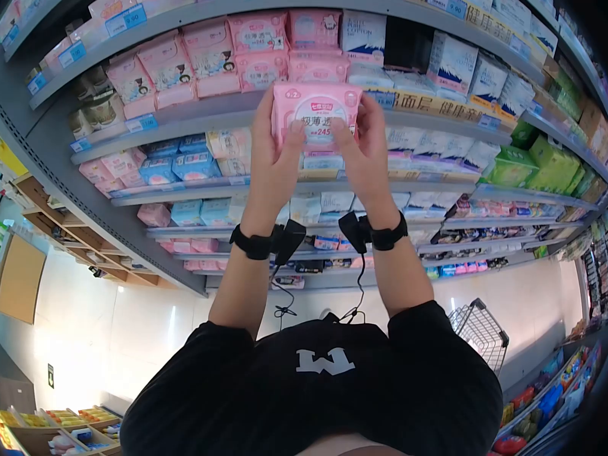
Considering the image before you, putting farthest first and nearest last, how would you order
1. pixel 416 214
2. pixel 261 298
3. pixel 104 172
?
1. pixel 416 214
2. pixel 104 172
3. pixel 261 298

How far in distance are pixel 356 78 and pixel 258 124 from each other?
246mm

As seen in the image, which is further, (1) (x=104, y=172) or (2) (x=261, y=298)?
(1) (x=104, y=172)

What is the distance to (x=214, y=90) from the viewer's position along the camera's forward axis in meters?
0.403

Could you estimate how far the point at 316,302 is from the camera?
1.429 m

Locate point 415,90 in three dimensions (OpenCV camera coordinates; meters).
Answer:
(0.222, -0.261, 0.355)

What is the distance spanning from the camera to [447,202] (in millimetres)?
706

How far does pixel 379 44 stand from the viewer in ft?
1.140

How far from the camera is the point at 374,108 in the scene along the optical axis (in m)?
0.256

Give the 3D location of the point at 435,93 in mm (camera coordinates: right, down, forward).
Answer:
(275, -268, 360)

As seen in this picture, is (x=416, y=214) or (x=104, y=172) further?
(x=416, y=214)

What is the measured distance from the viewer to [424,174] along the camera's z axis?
56.8cm

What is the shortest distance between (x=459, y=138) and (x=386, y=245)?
40.1cm

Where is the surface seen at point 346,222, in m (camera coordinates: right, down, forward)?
(0.066, -0.008, 0.359)

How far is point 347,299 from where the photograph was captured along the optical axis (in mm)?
1417

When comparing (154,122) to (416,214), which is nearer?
(154,122)

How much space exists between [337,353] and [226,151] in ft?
1.483

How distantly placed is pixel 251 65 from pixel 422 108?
0.345m

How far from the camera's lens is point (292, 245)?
0.339 metres

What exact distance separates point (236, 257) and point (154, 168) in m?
0.391

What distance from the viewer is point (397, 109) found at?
390 millimetres

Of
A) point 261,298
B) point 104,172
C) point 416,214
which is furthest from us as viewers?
point 416,214

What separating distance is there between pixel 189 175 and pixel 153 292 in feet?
8.443
